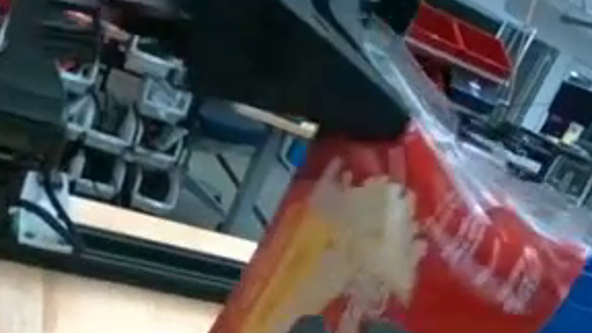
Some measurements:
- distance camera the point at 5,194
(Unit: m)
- About 0.6 m.
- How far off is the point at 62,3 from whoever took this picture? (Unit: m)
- About 0.2 m.
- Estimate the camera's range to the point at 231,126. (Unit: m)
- About 2.6 m.
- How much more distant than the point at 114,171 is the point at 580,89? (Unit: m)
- About 3.0 m.
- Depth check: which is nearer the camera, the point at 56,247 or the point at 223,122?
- The point at 56,247.
